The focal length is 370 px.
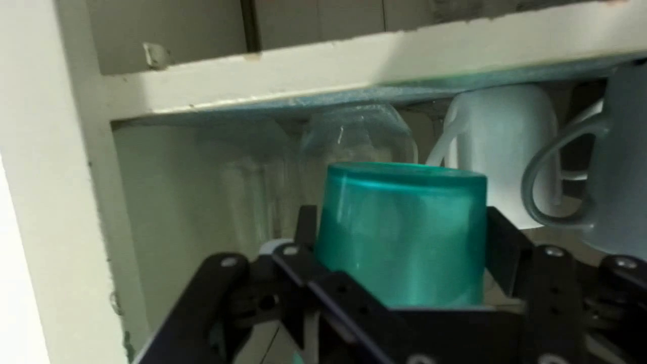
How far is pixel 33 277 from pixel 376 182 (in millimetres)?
179

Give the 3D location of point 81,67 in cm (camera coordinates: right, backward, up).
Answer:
(-11.5, -17.4, 5.4)

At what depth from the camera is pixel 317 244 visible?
15.0cm

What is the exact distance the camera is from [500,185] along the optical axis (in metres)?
0.241

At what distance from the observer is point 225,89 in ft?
0.589

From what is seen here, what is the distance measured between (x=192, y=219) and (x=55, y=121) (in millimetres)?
116

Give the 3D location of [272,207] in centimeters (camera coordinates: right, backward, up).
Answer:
(-4.4, -30.2, -2.0)

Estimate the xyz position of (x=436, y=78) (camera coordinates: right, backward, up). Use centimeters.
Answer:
(5.0, -16.7, 4.7)

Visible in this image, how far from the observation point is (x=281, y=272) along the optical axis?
0.114 metres

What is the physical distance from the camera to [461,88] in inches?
9.14

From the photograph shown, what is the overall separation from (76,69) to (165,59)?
40 millimetres

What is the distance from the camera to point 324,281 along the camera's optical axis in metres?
0.097

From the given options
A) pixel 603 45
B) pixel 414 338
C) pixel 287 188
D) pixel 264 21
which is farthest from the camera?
pixel 264 21

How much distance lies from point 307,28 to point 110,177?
35.7 centimetres

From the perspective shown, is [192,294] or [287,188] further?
[287,188]

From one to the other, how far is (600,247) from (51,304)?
29.2 cm

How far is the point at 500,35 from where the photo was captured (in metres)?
0.160

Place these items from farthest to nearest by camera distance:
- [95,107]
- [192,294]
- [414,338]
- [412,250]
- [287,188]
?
[287,188]
[95,107]
[412,250]
[192,294]
[414,338]

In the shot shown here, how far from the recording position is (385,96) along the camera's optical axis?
0.723ft

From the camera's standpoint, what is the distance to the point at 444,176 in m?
0.130

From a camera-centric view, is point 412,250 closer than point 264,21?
Yes

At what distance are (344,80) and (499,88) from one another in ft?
0.447

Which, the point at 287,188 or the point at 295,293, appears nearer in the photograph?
the point at 295,293
